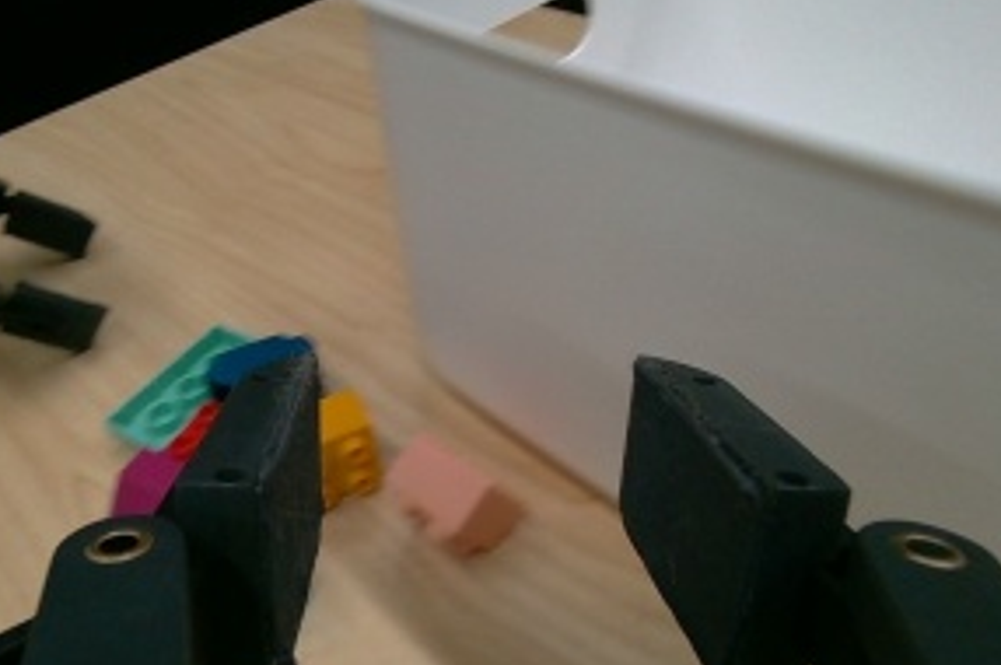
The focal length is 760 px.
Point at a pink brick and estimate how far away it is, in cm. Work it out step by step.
Location: (460, 495)
Endpoints: (404, 449), (498, 543)
Apparent size = √((498 - 404)² + (543 - 449)²) = 133 px
Actual size ≈ 4.3 cm
Distance = focal length × actual size / apparent size = 760 × 4.3 / 133 = 24.6 cm
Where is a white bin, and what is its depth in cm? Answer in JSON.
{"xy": [789, 288], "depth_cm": 14.7}
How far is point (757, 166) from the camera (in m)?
0.14
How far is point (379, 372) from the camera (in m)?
0.31
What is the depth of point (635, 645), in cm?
22.2
